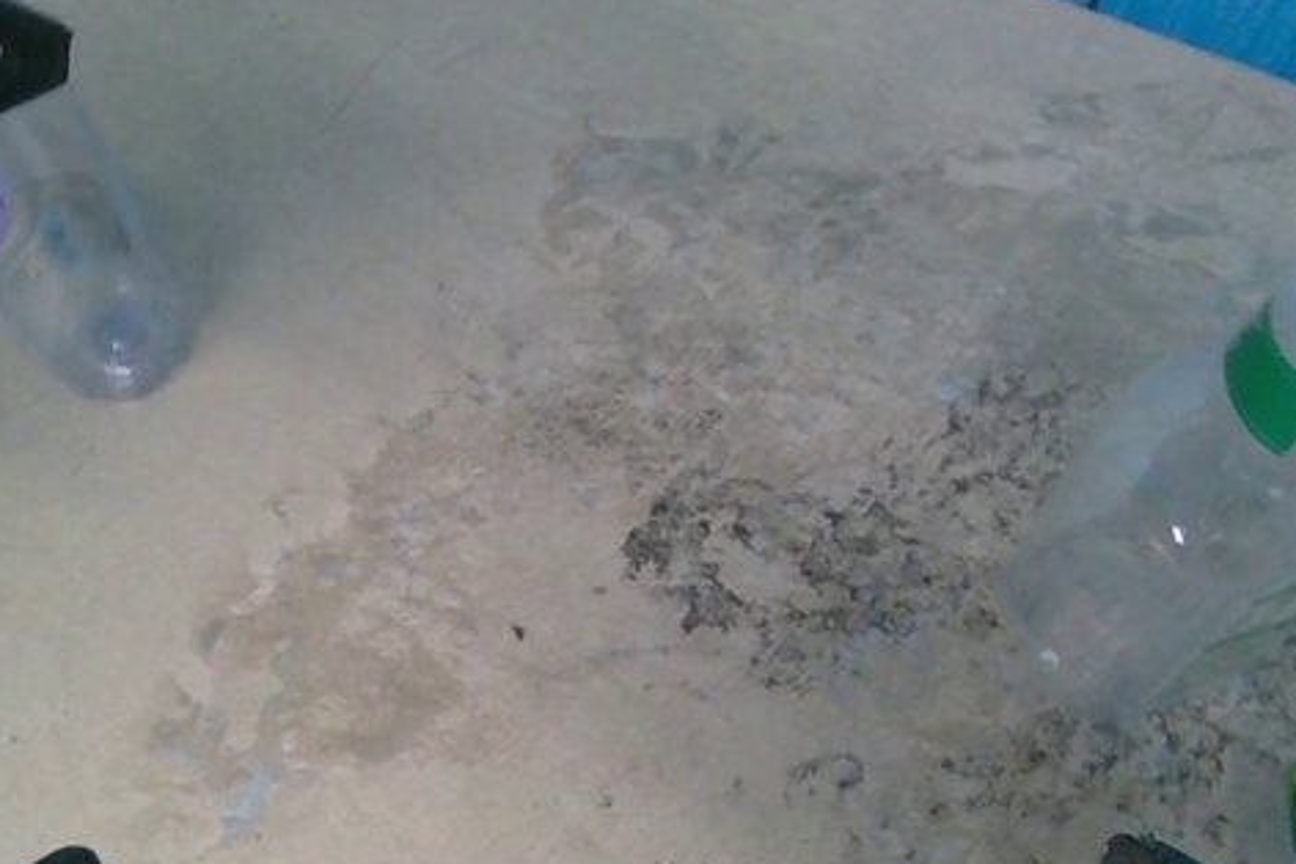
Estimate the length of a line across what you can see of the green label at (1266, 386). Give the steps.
Real size ≈ 1.4 cm
Edges: (1236, 409), (1294, 367)
Size in the image = √((1294 - 1236)² + (409 - 367)²) = 72 px
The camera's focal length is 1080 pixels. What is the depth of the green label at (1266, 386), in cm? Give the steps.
Depth = focal length · real size / size in the image = 1080 · 1.4 / 72 = 21.0 cm
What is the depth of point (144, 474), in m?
0.357
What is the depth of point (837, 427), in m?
0.356
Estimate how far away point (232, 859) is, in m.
0.296
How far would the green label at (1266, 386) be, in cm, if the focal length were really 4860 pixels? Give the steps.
Depth = focal length · real size / size in the image = 4860 · 1.4 / 72 = 94.5 cm
